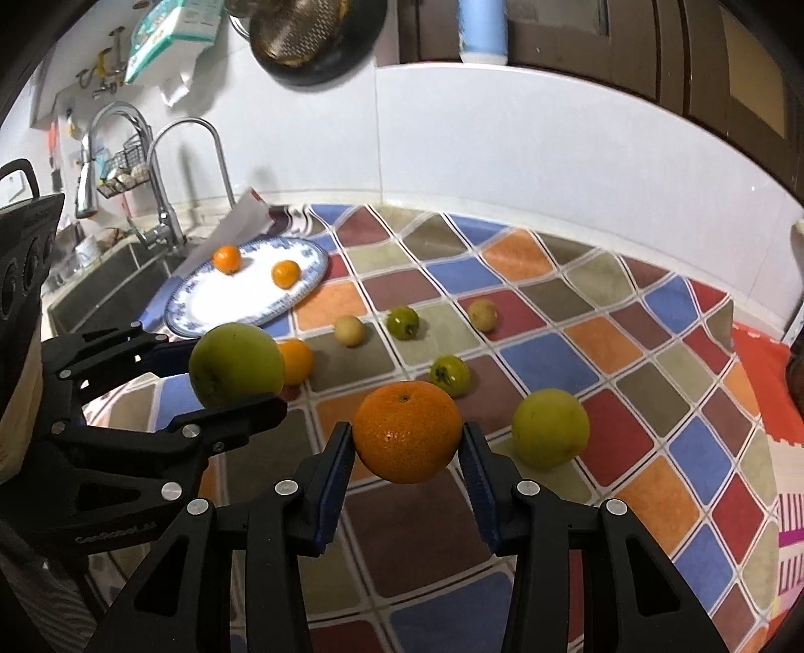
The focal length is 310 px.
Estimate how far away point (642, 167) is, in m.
0.234
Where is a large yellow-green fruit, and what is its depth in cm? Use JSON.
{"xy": [235, 361], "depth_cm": 12.0}
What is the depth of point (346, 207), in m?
0.407
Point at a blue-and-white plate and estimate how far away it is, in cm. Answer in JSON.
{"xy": [210, 298], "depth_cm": 32.8}
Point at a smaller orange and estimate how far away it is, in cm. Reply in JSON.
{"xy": [297, 354], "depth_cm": 22.1}
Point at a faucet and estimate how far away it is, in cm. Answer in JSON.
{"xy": [169, 230], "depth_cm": 49.3}
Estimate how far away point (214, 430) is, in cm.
10.0
